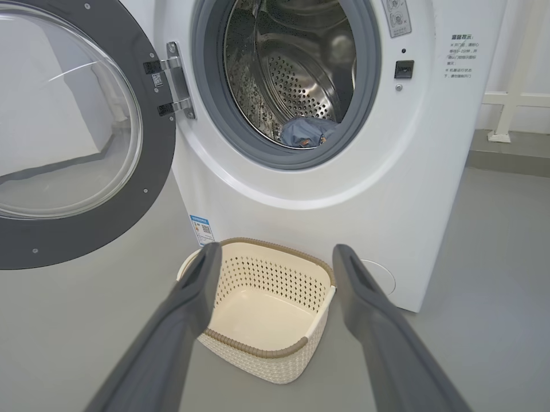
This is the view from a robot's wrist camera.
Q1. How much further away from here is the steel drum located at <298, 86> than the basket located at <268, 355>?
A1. Approximately 14 in.

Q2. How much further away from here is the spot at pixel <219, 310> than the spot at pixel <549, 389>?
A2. Approximately 8 in.

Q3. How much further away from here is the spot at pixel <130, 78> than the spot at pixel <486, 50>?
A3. Approximately 6 in.

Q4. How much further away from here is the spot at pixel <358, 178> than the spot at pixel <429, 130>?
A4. Approximately 4 in.

